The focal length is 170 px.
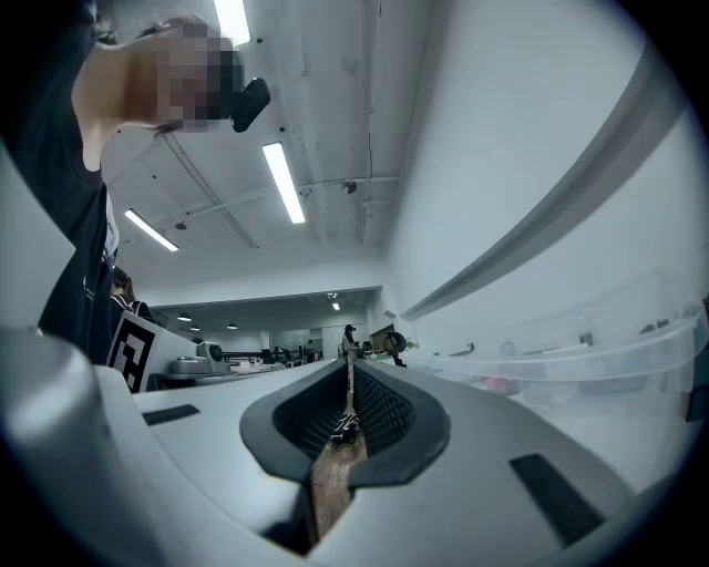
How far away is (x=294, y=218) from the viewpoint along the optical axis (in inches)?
91.40

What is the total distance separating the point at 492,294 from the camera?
3.350ft

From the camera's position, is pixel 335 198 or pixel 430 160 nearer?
pixel 430 160

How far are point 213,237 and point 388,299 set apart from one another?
410.2 centimetres

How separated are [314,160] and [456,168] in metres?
1.730

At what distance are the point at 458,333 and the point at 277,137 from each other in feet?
10.258

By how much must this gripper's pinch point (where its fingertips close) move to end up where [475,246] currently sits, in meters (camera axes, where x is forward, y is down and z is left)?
(0.873, -0.270, -0.870)

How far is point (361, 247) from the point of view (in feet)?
12.015

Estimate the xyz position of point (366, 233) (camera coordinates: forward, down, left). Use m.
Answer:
(3.346, -0.921, -0.332)

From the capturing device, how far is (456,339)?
1.503 meters

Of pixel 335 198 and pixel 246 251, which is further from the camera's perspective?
pixel 246 251

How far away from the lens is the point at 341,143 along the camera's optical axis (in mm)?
1808

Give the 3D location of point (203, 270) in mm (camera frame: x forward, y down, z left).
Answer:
(3378, -179, 3644)

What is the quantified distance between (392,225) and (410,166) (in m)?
1.114

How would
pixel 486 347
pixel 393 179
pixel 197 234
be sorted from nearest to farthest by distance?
pixel 486 347
pixel 393 179
pixel 197 234

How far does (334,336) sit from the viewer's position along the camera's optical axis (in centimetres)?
455.7

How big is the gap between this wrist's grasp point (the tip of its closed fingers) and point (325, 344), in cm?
477.9

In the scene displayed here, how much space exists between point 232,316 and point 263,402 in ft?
19.015

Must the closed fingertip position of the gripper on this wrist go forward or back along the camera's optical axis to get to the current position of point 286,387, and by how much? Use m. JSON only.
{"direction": "back", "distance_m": 0.042}

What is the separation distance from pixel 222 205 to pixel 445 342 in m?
3.510

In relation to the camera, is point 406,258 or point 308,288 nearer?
point 406,258

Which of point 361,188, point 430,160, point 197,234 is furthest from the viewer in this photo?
point 197,234

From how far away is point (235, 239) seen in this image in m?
3.378

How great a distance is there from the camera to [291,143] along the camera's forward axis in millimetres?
1778

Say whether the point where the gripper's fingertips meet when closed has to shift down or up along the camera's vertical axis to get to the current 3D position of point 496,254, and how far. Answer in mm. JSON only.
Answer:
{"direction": "up", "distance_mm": 219}

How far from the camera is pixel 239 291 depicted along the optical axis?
3259 mm

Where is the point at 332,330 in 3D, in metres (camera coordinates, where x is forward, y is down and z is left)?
(4.603, 1.492, 0.482)
